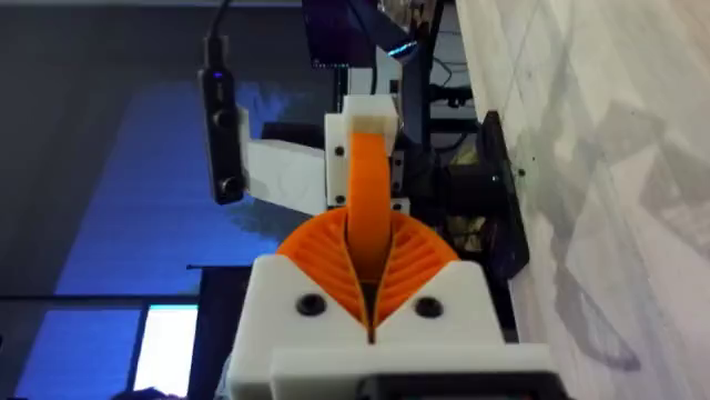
Depth of the surface at (161, 72) from the viewer in inches? Answer in JSON.
Answer:
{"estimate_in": 113.9}
Estimate the camera's range to the surface at (22, 233). I need it in inches. Answer in JSON.
Answer:
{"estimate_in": 94.5}
Could you check if the surface at (677, 65) is closer to the camera than 20 inches? Answer in JSON.
Answer:
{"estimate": true}
please estimate depth for the surface at (326, 123)
I need it in inches. Answer in JSON.
Answer:
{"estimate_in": 12.1}
Which is the closer of the two, the surface at (499, 20) or the surface at (8, 92)? Answer in JSON.
Answer:
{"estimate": "surface at (499, 20)"}
